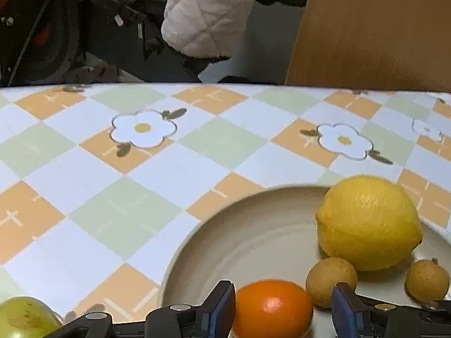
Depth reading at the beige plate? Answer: Its depth is about 23.0 centimetres.
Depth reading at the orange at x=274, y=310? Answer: Its depth is about 16.9 centimetres.
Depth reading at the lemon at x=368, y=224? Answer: Its depth is about 20.3 centimetres.
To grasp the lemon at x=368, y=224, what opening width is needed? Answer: Maybe 5.9 centimetres.
